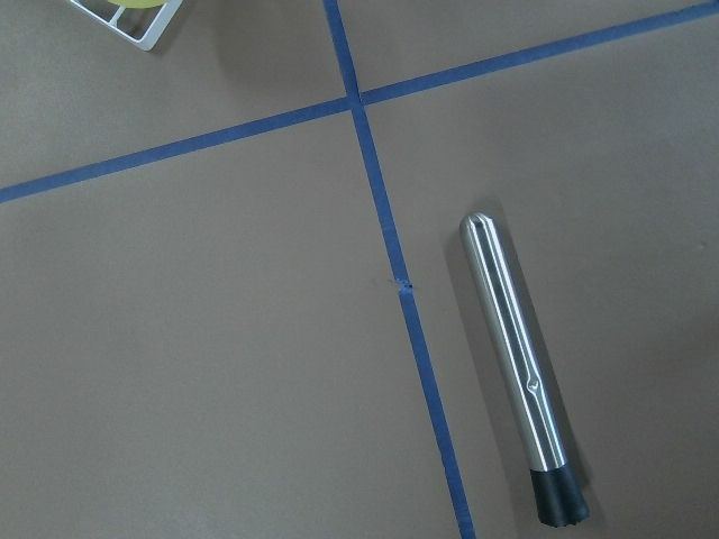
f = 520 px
Check whether the distance from the camera to the surface at (x=237, y=509) is below 70 cm.
1. No
2. Yes
Answer:
2.
Give me the range from the camera to the surface at (x=162, y=263).
1. 62.4 cm
2. 37.1 cm
3. 22.0 cm
4. 13.1 cm
Answer:
2.
Determine whether the surface at (x=499, y=308) is located at a distance greater than 20 cm from the camera.
1. No
2. Yes
Answer:
2.
Less than 90 cm between the lens and the surface at (x=326, y=239)?
1. Yes
2. No
Answer:
1.
i need the depth for the surface at (x=533, y=191)
1. 75.2 cm
2. 155.7 cm
3. 36.3 cm
4. 322.2 cm
Answer:
3.
the depth at the surface at (x=91, y=498)?
1. 36.7 cm
2. 64.5 cm
Answer:
1.
